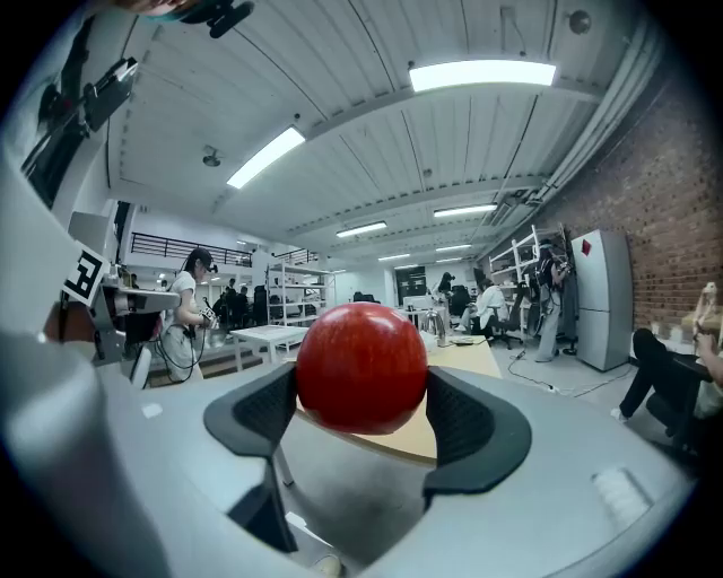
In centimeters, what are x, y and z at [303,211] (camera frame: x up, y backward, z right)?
(145.2, -321.8, -118.3)

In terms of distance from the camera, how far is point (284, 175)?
2.117m

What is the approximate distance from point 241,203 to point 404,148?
112.78 inches

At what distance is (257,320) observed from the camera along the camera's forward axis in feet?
12.288

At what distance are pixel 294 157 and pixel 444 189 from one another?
2.432m

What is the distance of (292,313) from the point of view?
14.449 feet

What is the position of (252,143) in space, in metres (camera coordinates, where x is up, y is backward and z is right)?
(1.598, -1.427, -1.251)

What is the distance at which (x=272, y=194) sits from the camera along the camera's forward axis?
251.1 cm

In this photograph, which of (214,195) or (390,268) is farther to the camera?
(390,268)

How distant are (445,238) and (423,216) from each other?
59.66 inches

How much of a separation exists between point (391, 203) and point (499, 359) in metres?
3.177

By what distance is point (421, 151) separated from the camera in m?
1.837

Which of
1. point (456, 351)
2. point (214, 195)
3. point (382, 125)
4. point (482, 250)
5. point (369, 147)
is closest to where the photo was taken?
point (456, 351)

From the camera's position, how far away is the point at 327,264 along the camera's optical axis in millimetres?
5433

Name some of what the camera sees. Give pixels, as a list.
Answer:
- apple (362,367)

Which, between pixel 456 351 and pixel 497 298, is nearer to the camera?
pixel 456 351

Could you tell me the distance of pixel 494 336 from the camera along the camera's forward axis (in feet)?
8.530

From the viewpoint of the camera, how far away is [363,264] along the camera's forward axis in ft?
18.616
